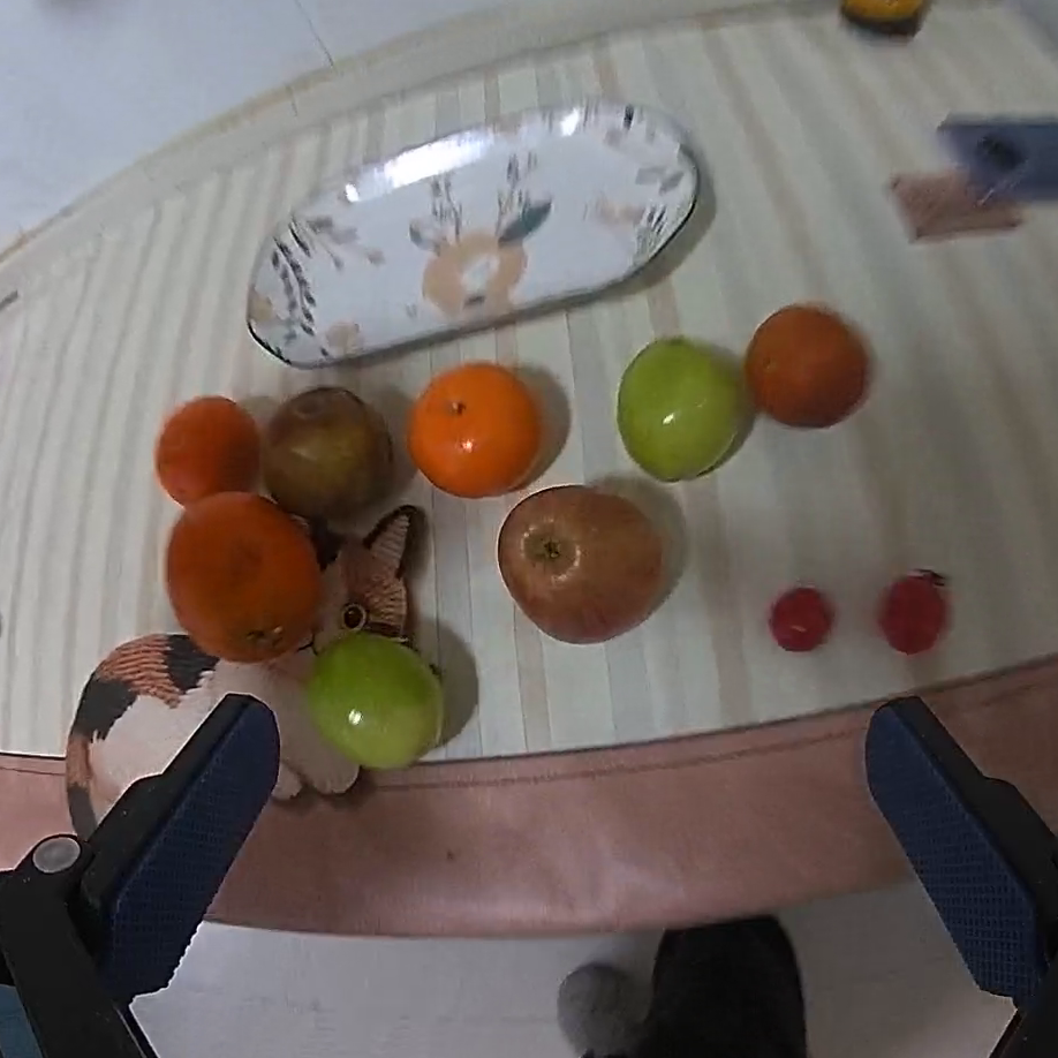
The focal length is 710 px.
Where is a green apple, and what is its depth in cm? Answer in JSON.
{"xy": [677, 409], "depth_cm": 27.5}
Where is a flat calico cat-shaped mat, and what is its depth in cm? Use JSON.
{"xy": [151, 705], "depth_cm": 33.5}
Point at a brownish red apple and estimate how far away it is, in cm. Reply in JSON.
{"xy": [330, 455], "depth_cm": 30.5}
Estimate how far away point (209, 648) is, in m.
0.283
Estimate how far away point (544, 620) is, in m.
0.262
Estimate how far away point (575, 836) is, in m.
0.265
